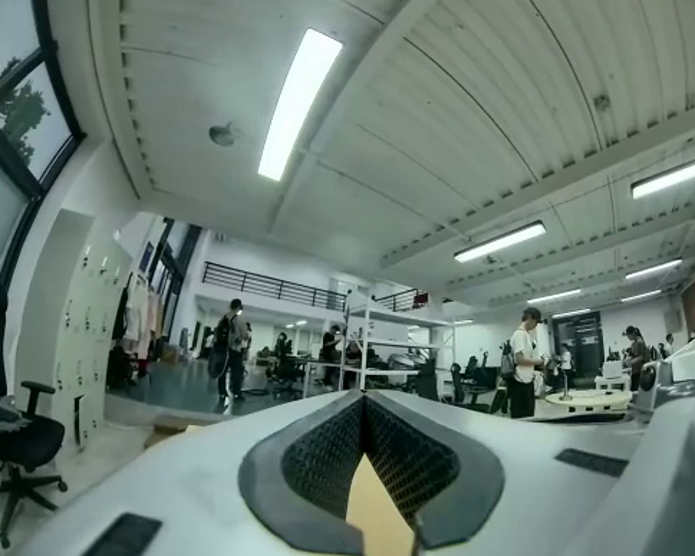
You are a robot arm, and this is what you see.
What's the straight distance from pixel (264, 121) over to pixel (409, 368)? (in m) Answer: Roughly 3.42 m
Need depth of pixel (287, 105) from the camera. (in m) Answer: Roughly 1.06 m
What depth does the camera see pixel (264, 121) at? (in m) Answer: Roughly 1.48 m
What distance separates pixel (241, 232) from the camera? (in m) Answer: Roughly 2.75 m
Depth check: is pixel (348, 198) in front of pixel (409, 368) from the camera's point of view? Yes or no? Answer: Yes
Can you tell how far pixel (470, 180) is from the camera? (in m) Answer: Roughly 1.82 m
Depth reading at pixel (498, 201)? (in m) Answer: Roughly 1.96 m
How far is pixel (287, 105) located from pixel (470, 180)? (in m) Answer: Roughly 1.70 m
